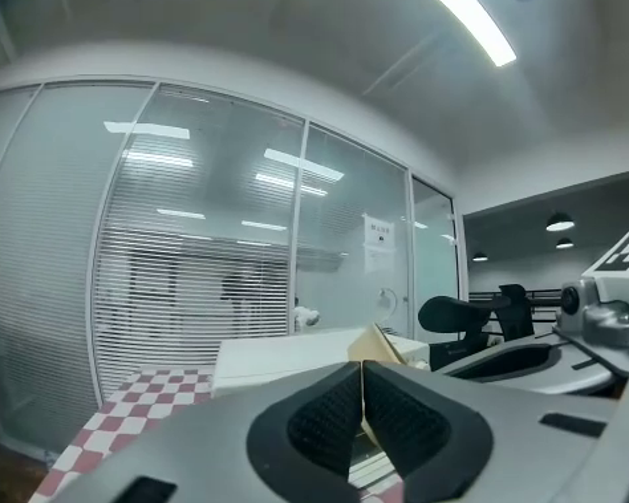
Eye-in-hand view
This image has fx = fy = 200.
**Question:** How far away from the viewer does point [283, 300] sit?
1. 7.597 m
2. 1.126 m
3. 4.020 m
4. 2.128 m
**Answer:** 2. 1.126 m

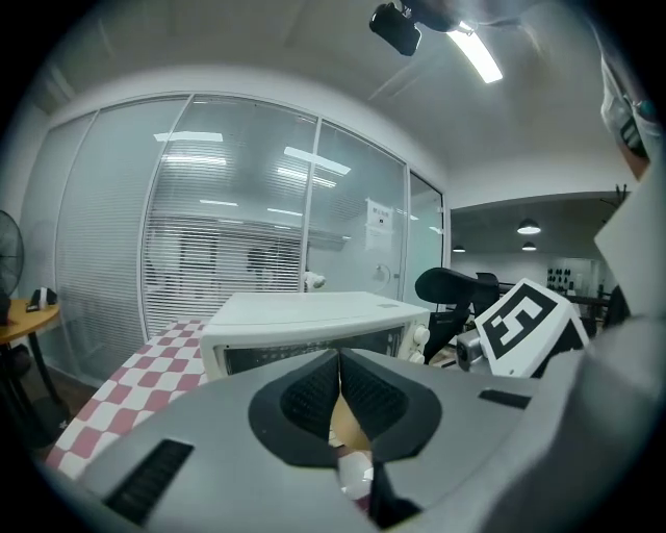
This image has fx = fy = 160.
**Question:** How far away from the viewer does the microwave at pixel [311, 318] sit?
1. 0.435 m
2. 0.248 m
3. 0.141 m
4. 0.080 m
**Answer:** 2. 0.248 m

